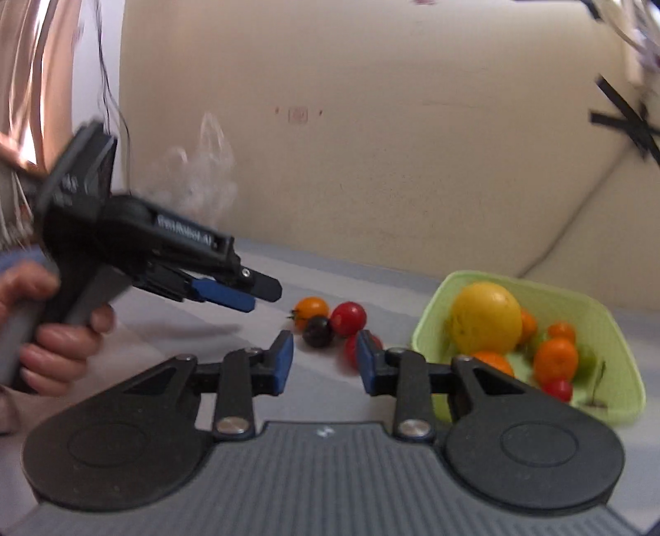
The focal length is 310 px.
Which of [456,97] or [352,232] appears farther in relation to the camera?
[352,232]

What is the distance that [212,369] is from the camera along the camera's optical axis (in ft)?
0.278

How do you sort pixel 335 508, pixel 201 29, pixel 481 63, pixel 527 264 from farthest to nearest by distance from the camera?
1. pixel 201 29
2. pixel 527 264
3. pixel 481 63
4. pixel 335 508

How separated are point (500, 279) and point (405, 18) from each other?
1.147 feet

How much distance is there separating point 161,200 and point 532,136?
571mm

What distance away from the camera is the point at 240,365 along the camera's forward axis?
8.4cm

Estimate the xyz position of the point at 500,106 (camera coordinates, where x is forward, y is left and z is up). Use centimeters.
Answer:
(29.3, -21.5, 19.5)

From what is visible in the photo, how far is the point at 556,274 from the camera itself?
12.85 inches

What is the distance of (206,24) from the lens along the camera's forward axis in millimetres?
415

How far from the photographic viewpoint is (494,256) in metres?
0.364

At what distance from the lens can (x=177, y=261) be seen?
0.169 meters

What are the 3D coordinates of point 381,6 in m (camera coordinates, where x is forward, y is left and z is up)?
(0.299, -0.076, 0.355)

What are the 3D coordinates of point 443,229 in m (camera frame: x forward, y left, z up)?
(0.387, -0.158, 0.048)

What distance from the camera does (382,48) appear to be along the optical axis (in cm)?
32.8

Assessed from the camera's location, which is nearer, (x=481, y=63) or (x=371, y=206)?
(x=481, y=63)

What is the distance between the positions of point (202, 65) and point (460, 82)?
1.500ft

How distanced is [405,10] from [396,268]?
37.6 cm

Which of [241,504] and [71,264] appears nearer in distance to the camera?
[241,504]

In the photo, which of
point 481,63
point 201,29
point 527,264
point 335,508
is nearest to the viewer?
point 335,508

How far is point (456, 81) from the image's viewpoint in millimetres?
306

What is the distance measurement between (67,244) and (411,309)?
32.0cm

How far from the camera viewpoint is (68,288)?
0.130 m

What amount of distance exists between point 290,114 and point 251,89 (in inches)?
3.61
